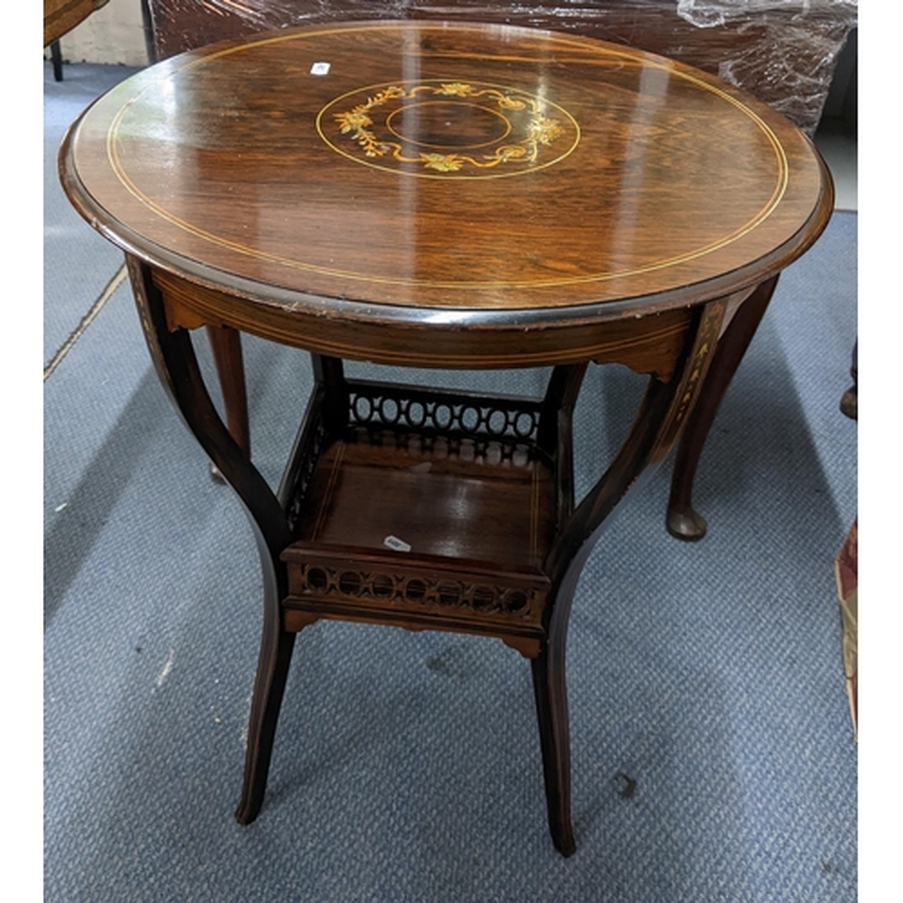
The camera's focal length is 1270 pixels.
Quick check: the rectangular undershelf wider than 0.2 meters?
yes
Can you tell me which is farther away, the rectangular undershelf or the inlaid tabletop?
The rectangular undershelf is farther.
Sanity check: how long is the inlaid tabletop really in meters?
I'd put the inlaid tabletop at 0.73 meters.
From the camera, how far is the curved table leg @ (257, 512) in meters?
Roughly 1.25 meters.
